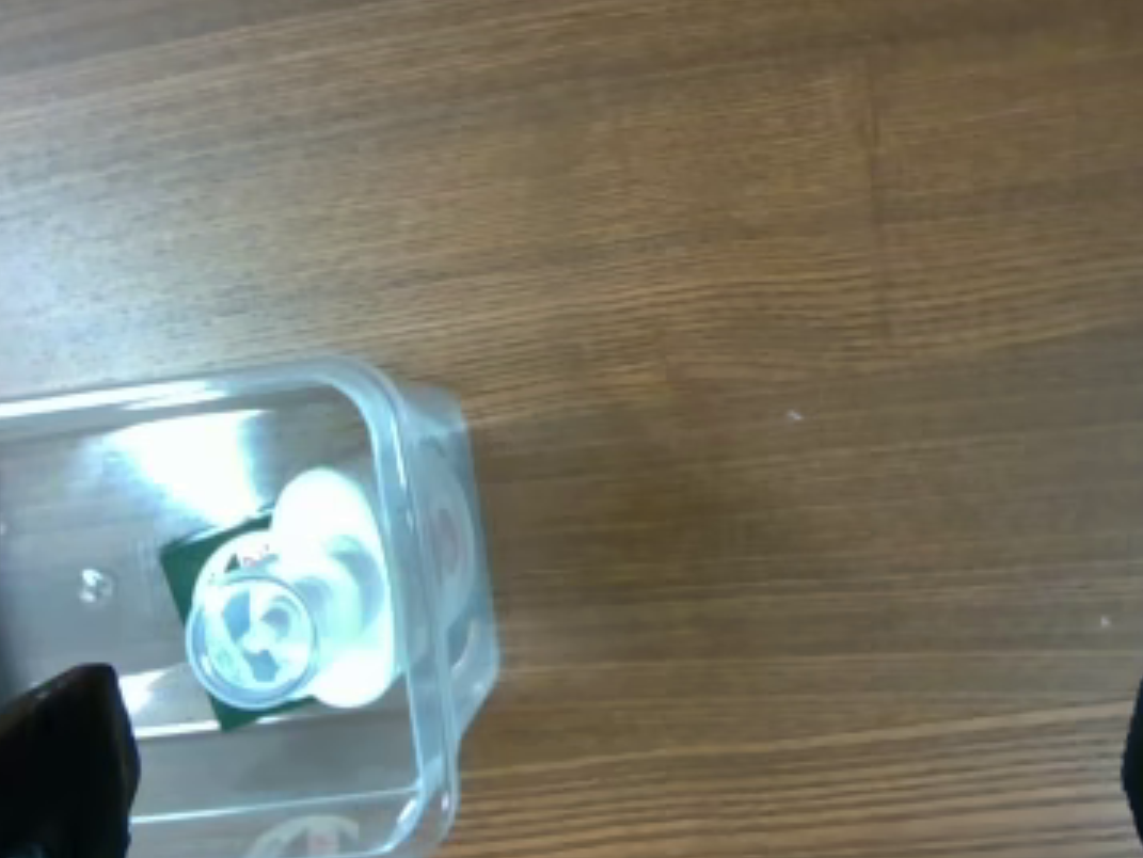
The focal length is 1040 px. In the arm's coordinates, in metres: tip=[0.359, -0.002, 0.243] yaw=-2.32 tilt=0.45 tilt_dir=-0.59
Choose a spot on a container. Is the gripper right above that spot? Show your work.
Container: at (84, 475)
Spot straight below the gripper: (719, 457)
Offset right in the image ~ -0.230 m
Offset up in the image ~ -0.011 m
Image right, in the arm's axes = (cos(yaw), sin(yaw)) = (cos(-2.32), sin(-2.32)) = (-0.681, -0.732)
Image up, in the arm's axes = (-sin(yaw), cos(yaw)) = (0.732, -0.681)
Move = offset right * image right + offset up * image up = -0.230 * (-0.681, -0.732) + (-0.011) * (0.732, -0.681) = (0.149, 0.176) m
Target = tip + move = (0.359, -0.002) + (0.149, 0.176) = (0.508, 0.174) m
Length of the move = sqrt(0.149**2 + 0.176**2) = 0.231 m
Lined up (within 0.02 m)? 0.231 >= 0.02, so no
